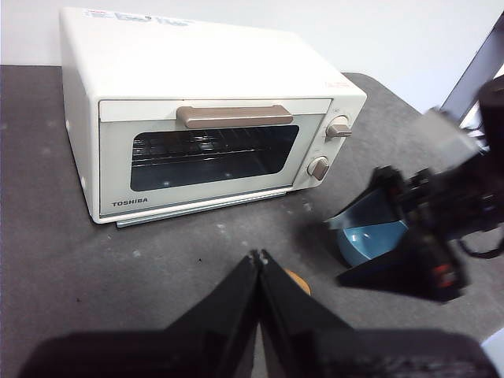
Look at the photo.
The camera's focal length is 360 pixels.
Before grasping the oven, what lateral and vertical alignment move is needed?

46 mm left / 11 mm up

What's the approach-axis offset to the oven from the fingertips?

268 mm

